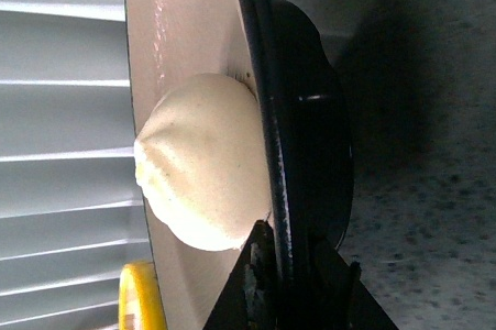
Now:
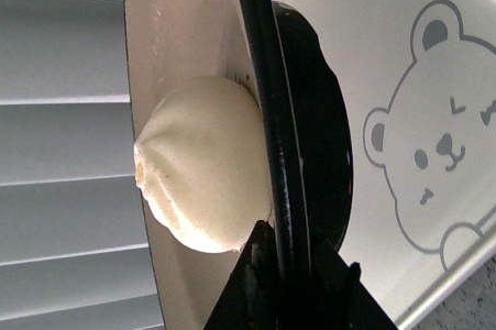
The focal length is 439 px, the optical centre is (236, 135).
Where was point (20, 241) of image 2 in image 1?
out of view
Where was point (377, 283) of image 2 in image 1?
hidden
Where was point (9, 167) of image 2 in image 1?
out of view
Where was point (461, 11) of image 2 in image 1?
out of view
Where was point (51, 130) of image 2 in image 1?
out of view
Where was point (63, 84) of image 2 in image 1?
out of view
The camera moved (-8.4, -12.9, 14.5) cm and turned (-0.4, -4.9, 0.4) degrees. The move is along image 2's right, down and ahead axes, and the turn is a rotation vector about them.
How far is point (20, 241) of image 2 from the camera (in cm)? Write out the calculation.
In image 1: out of view, so can't triangulate
Depth ~ 55.6 cm
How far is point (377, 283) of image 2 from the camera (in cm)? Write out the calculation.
In image 1: hidden, so can't triangulate
Depth ~ 25.7 cm
